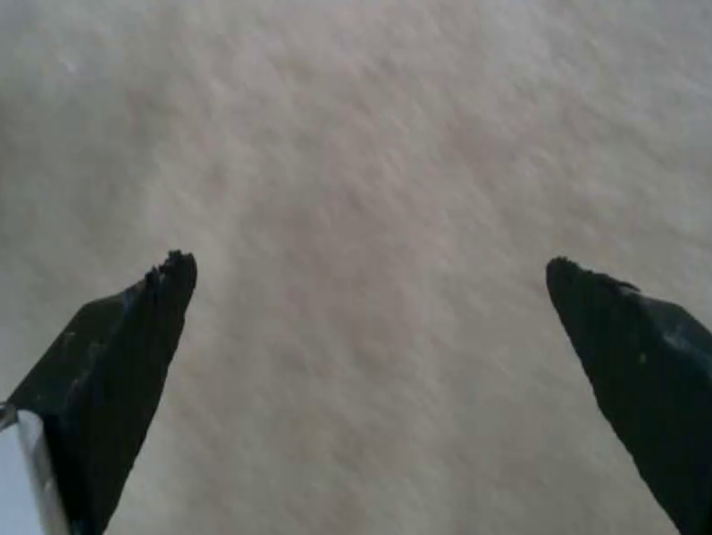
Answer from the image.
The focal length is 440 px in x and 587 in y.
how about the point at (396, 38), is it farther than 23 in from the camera No
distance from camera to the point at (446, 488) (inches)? About 9.7 in
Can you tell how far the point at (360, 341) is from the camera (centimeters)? About 28.0 cm
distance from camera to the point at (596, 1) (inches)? About 13.8 in
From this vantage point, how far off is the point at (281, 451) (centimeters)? About 26.1 cm
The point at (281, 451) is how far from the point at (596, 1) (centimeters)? About 34.9 cm
